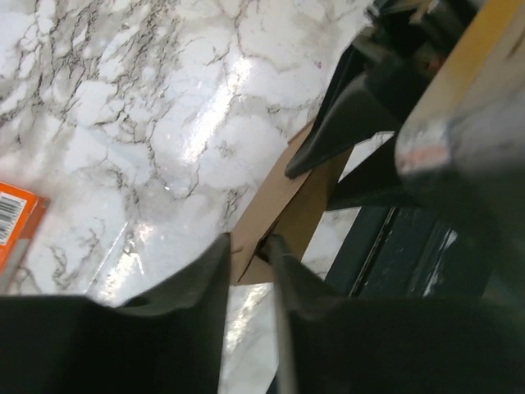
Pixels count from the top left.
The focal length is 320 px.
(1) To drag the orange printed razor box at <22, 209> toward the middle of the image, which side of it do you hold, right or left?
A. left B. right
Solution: B
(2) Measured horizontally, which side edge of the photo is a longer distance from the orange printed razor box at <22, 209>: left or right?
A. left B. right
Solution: B
